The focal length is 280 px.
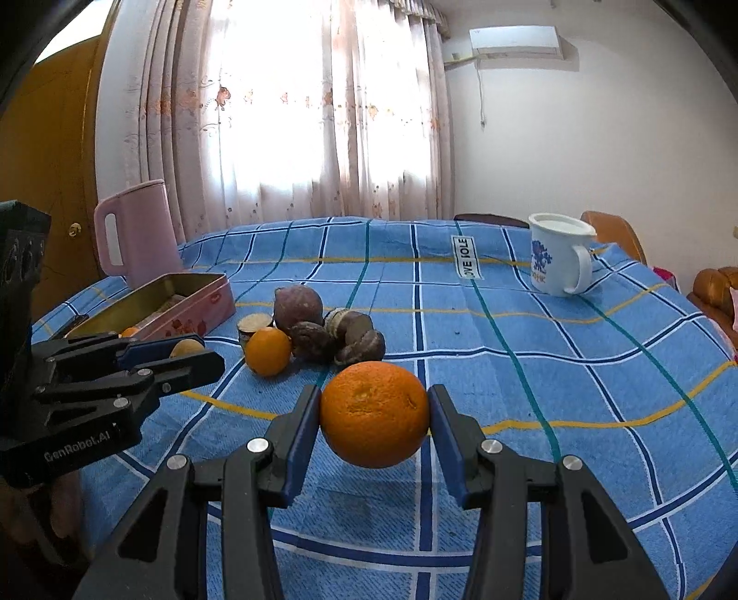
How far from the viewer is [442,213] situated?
2270 mm

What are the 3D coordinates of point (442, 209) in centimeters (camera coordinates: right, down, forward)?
(60.0, -93.2, 225.9)

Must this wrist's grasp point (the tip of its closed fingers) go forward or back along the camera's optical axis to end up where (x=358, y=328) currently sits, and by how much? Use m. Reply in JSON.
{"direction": "forward", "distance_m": 0.097}

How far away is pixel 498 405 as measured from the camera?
16.2 centimetres

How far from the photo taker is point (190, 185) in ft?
2.94

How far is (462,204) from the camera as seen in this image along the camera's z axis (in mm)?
2349

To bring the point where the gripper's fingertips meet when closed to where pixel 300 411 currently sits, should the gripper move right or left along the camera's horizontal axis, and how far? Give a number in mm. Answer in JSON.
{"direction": "left", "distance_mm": 27}

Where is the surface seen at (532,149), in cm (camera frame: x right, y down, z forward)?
(133.0, -139.1, 176.1)

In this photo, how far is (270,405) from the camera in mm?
182

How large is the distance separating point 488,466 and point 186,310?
0.28 meters

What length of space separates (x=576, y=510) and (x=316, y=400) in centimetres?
9.8

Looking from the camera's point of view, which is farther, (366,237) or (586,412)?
(366,237)

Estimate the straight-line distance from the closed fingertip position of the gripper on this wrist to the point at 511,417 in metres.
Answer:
0.09

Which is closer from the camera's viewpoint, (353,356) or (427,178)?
(353,356)

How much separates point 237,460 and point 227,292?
27.6 centimetres

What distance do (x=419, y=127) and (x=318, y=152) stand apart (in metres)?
1.02

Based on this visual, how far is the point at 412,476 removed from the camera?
12.8 cm

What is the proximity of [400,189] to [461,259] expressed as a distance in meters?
1.72

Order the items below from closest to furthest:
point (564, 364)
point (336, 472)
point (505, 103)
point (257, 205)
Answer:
point (336, 472) < point (564, 364) < point (257, 205) < point (505, 103)

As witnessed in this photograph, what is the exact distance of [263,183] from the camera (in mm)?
1190

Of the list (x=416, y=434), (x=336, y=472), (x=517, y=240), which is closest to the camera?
(x=416, y=434)

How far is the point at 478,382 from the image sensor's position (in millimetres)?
184

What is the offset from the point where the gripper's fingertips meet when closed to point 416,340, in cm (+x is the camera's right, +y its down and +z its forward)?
(3.7, -1.7, 11.2)

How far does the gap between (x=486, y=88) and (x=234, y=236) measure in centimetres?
254.2

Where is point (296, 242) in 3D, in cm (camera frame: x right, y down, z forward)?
(-13.5, -13.5, 47.9)

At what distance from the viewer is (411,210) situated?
6.656 feet

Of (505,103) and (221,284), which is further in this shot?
(505,103)
